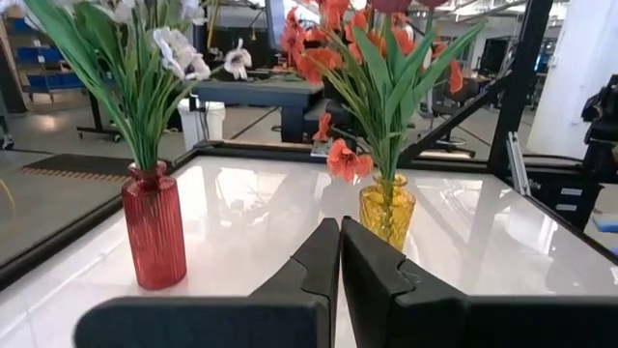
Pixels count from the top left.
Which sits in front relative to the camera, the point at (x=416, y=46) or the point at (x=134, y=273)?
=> The point at (x=416, y=46)
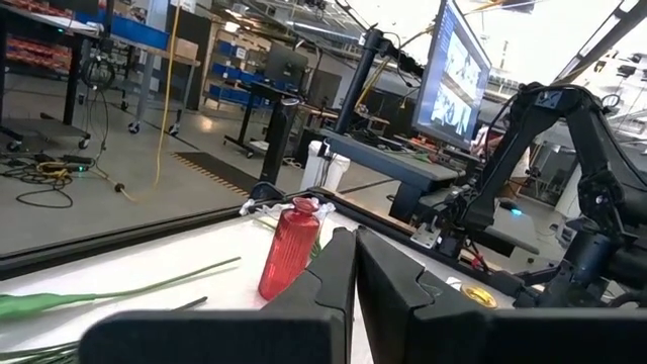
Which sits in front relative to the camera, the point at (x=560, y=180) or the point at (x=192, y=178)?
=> The point at (x=192, y=178)
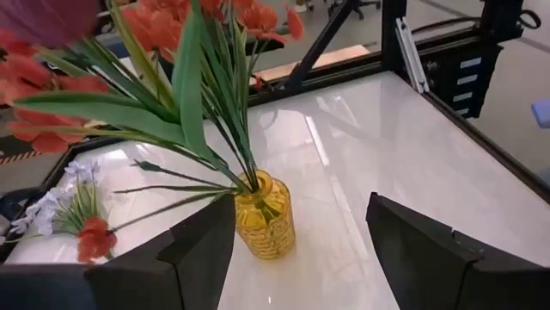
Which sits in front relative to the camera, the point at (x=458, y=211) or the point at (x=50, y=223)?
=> The point at (x=458, y=211)
